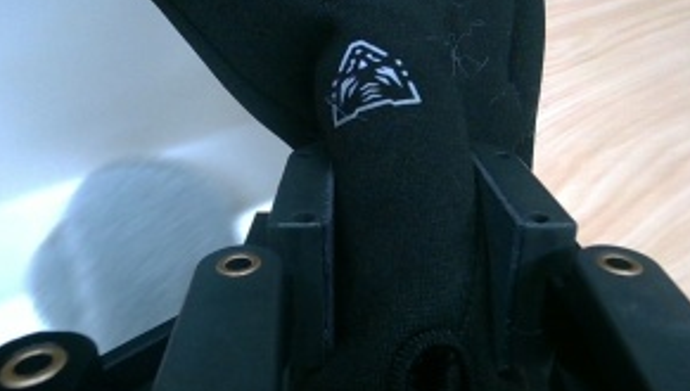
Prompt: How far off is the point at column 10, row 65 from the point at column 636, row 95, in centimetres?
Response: 41.2 cm

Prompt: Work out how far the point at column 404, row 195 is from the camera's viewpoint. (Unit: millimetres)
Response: 91 mm

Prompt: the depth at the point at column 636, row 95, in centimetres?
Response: 39.7 cm

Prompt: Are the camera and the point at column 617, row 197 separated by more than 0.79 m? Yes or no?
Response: no

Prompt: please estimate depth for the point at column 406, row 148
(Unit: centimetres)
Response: 9.4 cm

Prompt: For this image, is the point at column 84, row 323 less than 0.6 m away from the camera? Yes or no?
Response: yes

